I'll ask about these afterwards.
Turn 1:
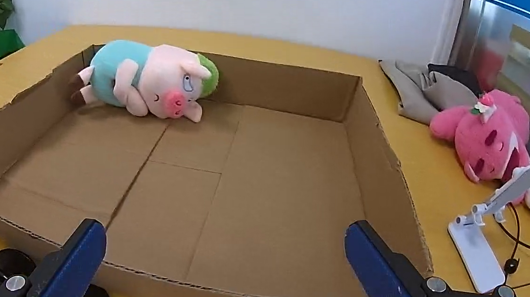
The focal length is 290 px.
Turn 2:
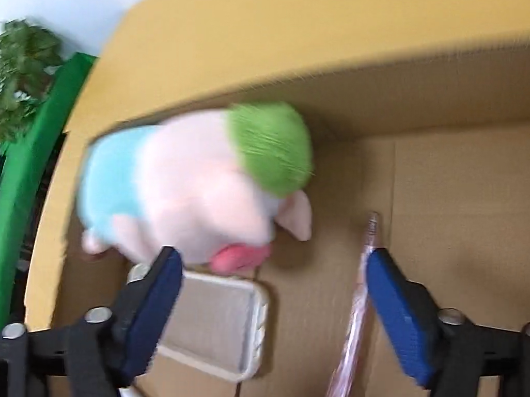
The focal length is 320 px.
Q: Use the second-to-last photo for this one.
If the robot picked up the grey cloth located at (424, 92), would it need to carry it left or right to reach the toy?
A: left
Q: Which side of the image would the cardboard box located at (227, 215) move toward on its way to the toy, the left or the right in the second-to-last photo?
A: left
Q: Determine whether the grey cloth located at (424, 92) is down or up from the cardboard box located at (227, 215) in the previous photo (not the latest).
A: up
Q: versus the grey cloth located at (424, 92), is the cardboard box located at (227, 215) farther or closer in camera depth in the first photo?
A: closer
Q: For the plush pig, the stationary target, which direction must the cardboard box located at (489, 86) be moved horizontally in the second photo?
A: left
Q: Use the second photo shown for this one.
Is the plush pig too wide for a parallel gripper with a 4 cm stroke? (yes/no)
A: Yes.
